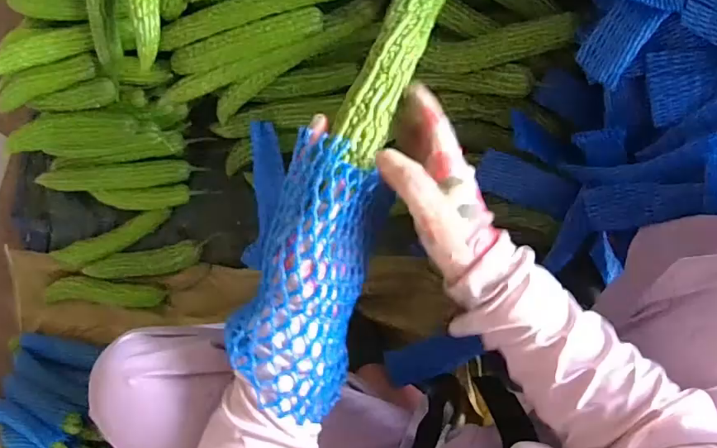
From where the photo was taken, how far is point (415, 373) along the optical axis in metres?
0.64

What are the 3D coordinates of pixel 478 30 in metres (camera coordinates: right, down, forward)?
(0.149, -0.238, 0.585)

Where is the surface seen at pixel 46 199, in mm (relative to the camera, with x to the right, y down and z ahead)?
(-650, -32, 917)

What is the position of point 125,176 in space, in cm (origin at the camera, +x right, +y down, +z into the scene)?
(-39.4, -7.1, 79.3)

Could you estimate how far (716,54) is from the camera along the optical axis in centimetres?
40.3

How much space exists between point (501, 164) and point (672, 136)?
0.21 m

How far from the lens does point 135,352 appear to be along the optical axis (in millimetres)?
389

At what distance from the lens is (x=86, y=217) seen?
35.16 inches

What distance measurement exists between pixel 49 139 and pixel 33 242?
297mm

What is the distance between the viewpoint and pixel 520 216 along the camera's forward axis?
0.65 m

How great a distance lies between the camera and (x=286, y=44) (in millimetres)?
662

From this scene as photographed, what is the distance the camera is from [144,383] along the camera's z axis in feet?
1.25

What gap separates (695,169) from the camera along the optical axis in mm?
451

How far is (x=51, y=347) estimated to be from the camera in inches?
33.72

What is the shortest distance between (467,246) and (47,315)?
921 mm
